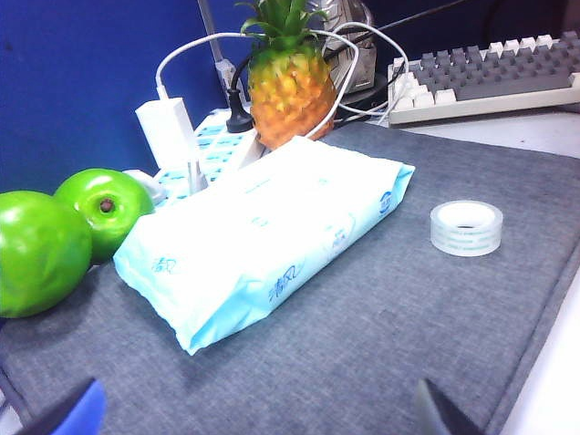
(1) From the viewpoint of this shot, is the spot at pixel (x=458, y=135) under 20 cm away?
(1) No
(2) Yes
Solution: (1) No
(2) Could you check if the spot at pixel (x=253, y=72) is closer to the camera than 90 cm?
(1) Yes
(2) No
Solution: (1) Yes
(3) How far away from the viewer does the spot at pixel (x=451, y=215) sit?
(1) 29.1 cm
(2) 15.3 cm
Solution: (1) 29.1 cm
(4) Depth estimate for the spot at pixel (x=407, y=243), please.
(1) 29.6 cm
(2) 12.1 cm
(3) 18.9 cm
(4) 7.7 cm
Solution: (1) 29.6 cm
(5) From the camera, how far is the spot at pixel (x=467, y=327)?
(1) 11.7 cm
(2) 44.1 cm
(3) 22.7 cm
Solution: (3) 22.7 cm
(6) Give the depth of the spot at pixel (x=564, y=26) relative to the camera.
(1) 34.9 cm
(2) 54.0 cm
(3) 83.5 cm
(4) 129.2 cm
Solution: (2) 54.0 cm
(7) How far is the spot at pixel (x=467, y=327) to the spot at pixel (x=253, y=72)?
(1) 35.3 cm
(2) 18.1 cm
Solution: (1) 35.3 cm
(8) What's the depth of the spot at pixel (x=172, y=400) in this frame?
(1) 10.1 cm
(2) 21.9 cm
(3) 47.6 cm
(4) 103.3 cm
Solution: (2) 21.9 cm
